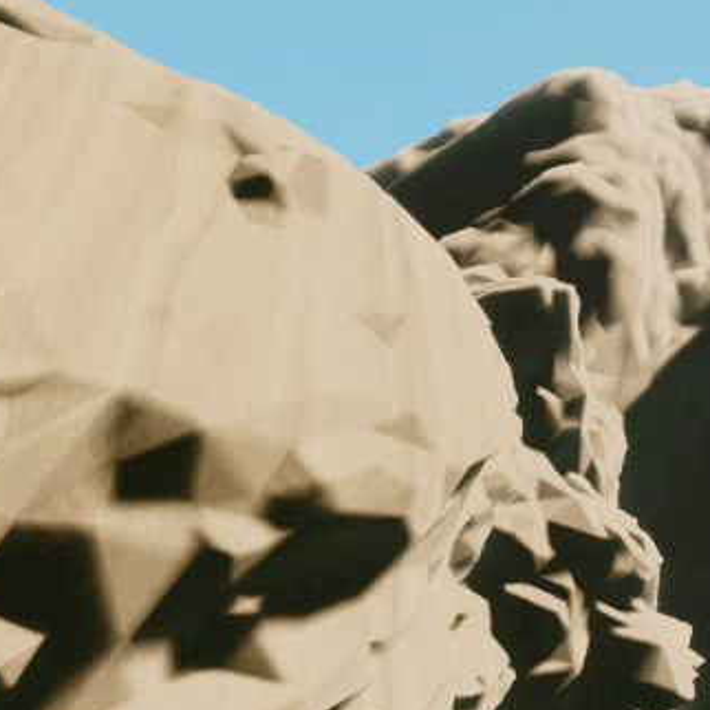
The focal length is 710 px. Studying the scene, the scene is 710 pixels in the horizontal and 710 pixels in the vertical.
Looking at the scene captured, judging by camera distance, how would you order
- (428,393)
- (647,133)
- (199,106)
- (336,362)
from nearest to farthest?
(336,362) → (428,393) → (199,106) → (647,133)

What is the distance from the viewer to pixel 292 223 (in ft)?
31.5

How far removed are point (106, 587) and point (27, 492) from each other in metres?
0.97

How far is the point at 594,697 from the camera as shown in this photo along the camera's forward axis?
14401 millimetres

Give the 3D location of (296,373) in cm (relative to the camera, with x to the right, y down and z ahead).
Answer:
(-55, 19, 670)

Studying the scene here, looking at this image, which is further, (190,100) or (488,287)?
(488,287)

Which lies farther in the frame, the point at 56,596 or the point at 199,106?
the point at 199,106

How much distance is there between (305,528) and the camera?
6695 millimetres

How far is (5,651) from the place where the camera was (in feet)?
16.4

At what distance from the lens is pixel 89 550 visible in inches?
213

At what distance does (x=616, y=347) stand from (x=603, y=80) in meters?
11.2

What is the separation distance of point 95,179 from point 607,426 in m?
17.2

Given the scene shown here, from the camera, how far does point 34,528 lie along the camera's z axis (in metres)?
5.32

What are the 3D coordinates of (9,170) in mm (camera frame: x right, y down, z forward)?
(-3692, -1958, 7667)

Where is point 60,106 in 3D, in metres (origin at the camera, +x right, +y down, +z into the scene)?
(-3.65, -3.07, 8.93)

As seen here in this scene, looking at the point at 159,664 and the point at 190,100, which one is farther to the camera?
the point at 190,100

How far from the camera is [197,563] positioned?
602 cm

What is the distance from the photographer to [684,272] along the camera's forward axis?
28063 mm

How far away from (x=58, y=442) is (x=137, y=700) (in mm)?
2274

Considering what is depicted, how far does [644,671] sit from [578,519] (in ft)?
10.8

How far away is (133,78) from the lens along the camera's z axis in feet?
33.2

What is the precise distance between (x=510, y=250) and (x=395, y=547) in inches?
674

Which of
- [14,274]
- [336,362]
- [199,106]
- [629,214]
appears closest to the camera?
[14,274]
